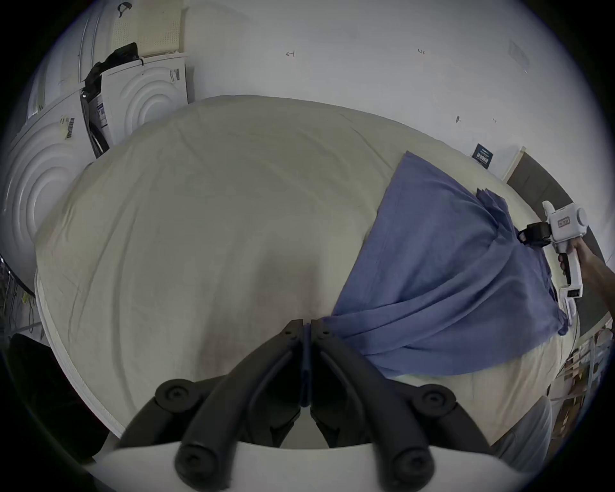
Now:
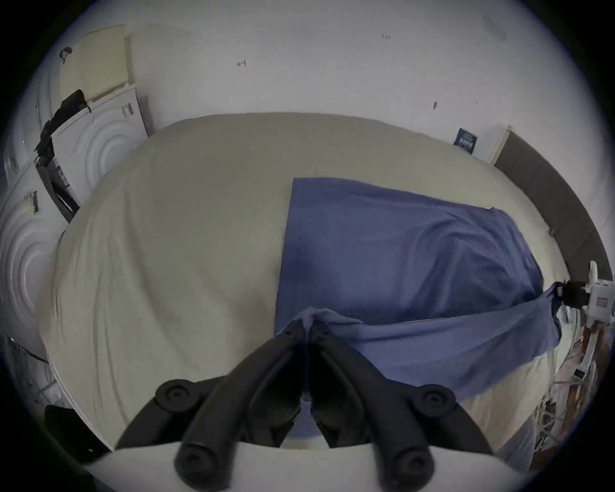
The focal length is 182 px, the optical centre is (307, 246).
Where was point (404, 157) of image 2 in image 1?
[429, 150]
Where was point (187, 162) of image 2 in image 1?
[243, 116]
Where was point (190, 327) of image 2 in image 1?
[259, 204]
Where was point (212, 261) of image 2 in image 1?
[284, 166]
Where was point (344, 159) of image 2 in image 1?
[382, 138]
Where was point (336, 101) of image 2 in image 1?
[370, 101]
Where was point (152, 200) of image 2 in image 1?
[212, 133]
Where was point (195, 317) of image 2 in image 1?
[266, 197]
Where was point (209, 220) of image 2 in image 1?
[277, 146]
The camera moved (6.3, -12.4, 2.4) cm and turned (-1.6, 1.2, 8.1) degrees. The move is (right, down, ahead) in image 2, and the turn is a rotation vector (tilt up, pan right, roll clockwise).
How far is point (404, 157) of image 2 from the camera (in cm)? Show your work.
Same point in image 1: (429, 150)
Lens distortion: too large to triangulate
Depth ~ 41.5 cm
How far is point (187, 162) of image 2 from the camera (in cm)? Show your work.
Same point in image 1: (243, 116)
Lens distortion: too large to triangulate
Depth ~ 34.3 cm
